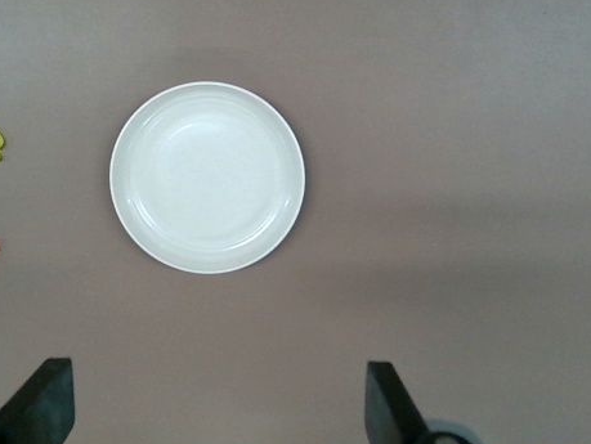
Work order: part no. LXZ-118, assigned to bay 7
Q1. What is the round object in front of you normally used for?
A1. It is a plate, normally used for serving or holding food.

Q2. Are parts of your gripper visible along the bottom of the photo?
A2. Yes, two dark gripper fingers are visible along the bottom edge.

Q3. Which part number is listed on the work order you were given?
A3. The part number listed is LXZ-118.

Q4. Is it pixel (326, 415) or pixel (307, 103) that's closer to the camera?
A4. pixel (307, 103)

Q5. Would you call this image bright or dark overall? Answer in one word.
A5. Bright

